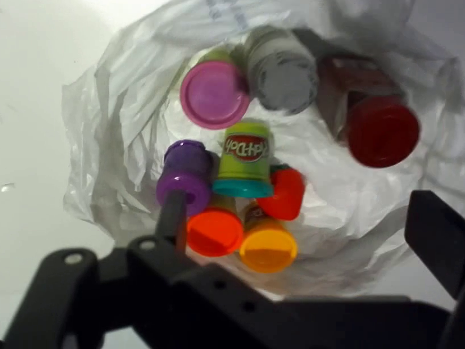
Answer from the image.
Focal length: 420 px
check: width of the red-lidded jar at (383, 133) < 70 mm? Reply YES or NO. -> YES.
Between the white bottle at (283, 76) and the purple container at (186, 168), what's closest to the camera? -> The white bottle.
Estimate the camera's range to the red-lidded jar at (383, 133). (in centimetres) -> About 25.1 cm.
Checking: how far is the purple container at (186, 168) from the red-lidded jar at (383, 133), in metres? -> About 0.154 m.
